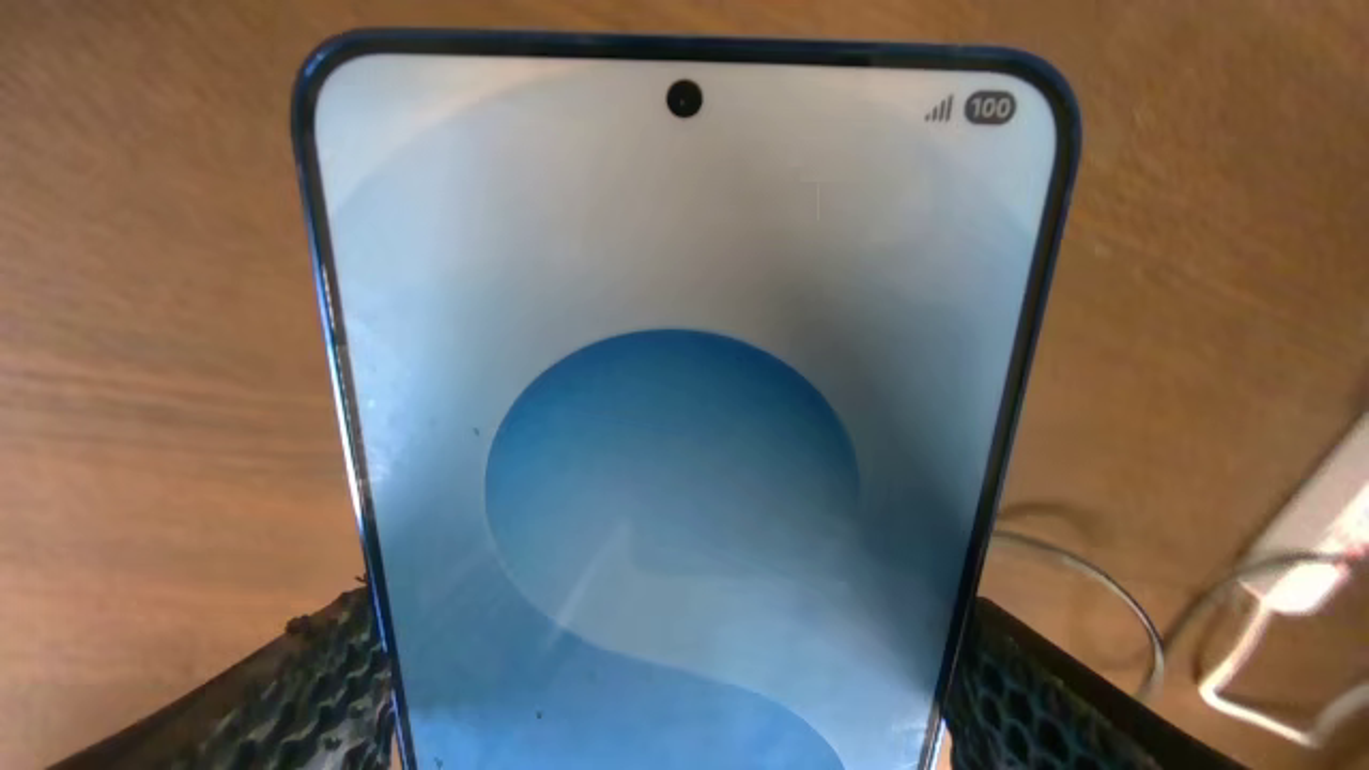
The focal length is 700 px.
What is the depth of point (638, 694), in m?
0.09
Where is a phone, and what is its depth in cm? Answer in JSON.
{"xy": [687, 247], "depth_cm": 6.8}
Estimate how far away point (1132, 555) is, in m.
0.41
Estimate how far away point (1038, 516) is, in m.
0.37
